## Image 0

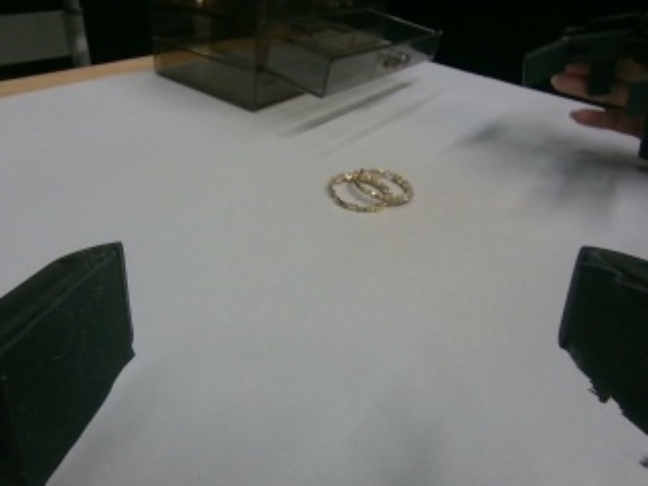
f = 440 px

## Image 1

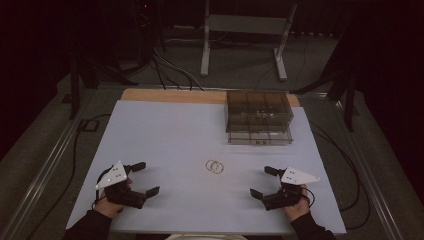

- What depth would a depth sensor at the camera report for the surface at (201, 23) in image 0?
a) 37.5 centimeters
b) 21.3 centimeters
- a
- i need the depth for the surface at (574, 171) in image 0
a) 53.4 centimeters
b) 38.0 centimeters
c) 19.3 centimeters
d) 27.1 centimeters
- b
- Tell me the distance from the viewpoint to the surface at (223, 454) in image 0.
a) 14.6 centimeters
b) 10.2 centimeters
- a
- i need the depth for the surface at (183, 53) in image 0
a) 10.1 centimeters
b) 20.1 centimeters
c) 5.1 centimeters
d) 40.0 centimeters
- d
